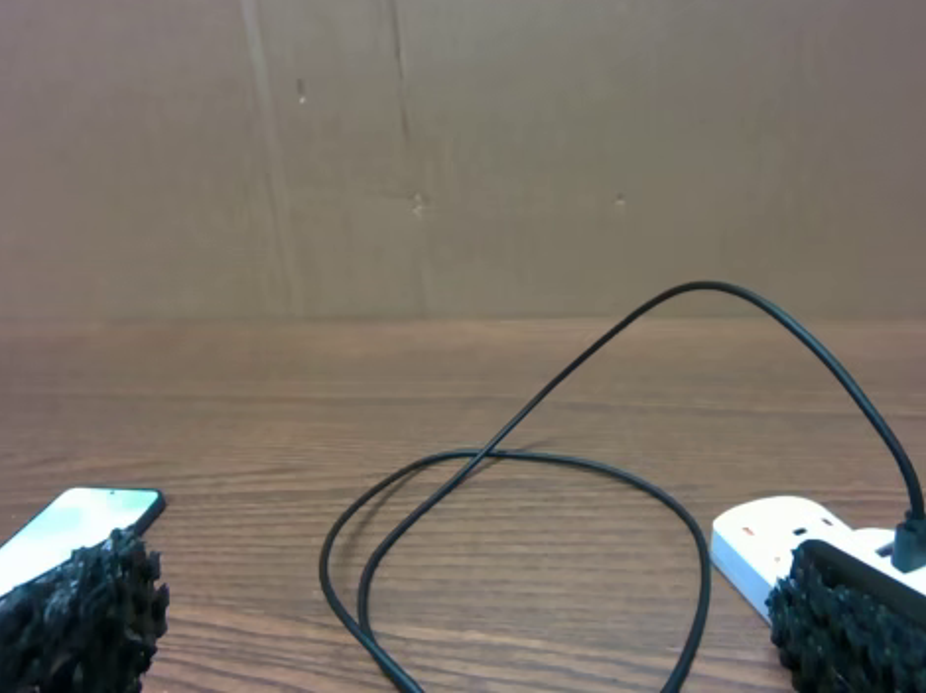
Query: How far must you still advance to be level with the phone at x=87, y=512? Give it in millimeters. Tell me briefly.
Result: The axial distance from the jaws to the phone at x=87, y=512 is 245 millimeters.
Query: From the wrist camera view, is the phone at x=87, y=512 on the gripper's left side?
Result: yes
